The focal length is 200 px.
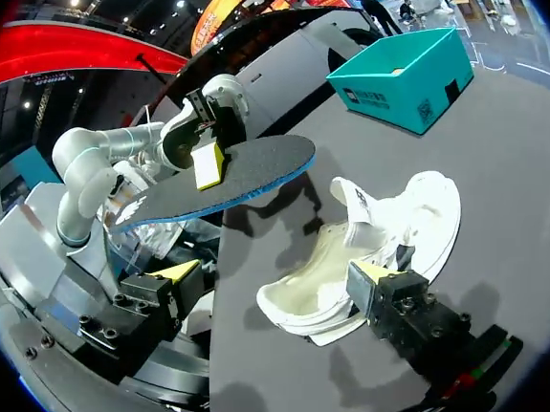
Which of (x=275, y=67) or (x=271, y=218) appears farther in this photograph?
(x=275, y=67)

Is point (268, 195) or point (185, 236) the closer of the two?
point (268, 195)

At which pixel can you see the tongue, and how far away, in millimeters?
(357, 202), 146 millimeters

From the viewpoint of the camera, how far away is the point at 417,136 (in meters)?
0.331

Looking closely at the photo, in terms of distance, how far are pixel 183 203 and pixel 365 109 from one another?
0.544m

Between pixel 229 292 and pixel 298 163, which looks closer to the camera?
pixel 298 163

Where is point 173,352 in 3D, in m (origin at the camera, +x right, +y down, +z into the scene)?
(-0.336, 0.500, 0.486)

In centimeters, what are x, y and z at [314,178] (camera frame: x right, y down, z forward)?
(10.2, -7.1, 51.7)

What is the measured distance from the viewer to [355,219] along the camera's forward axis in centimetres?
14.0

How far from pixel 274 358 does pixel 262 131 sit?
2.496 metres

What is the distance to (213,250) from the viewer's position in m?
1.413

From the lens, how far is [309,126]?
2.522 feet

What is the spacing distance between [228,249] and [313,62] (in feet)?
8.124

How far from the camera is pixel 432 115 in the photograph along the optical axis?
0.295 m

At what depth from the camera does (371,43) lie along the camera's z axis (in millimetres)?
1839

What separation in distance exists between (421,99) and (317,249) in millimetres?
347

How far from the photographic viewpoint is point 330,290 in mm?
241

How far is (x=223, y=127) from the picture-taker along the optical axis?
22.6 cm
